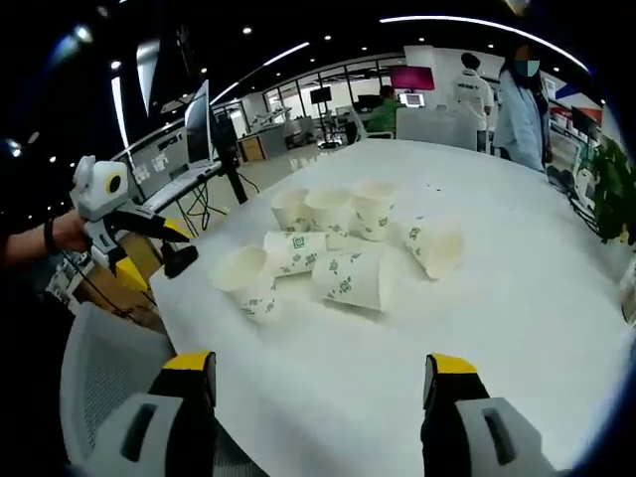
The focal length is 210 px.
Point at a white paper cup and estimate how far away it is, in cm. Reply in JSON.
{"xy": [356, 278], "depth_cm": 21.2}
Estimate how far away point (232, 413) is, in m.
0.17
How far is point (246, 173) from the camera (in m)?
3.86
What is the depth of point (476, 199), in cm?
39.3
